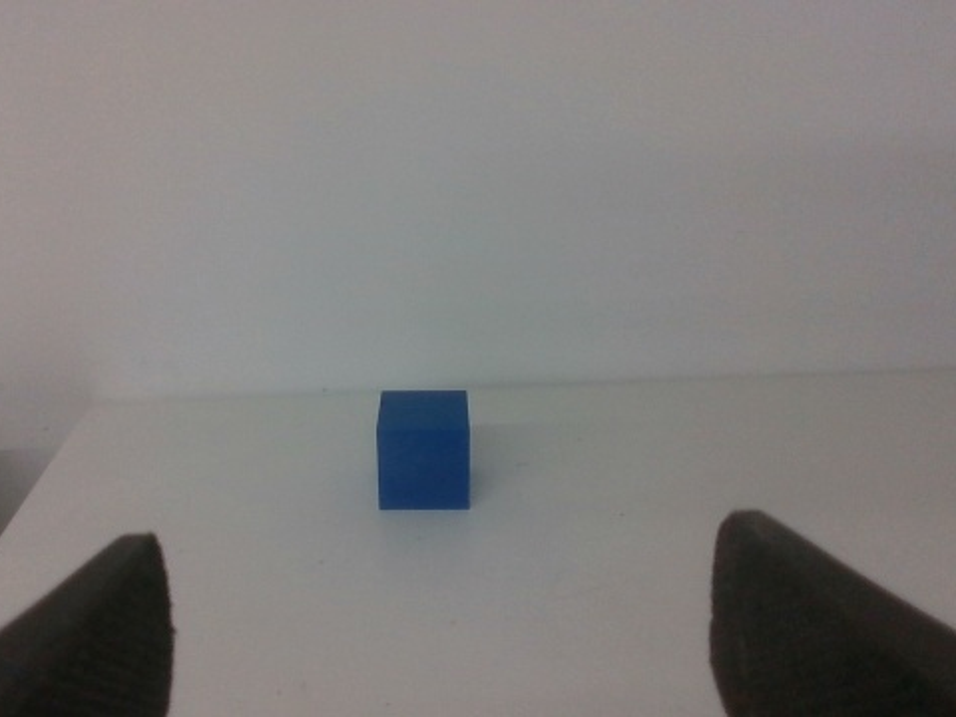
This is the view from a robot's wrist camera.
Prompt: What length does the blue cube have in cm? Answer in JSON.
Response: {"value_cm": 7.0}

Prompt: So how far away from us is the blue cube in this picture in cm? Answer in JSON.
Response: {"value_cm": 48.6}

Prompt: Tell me how wide the blue cube is. [cm] Answer in JSON.
Response: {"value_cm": 5.0}

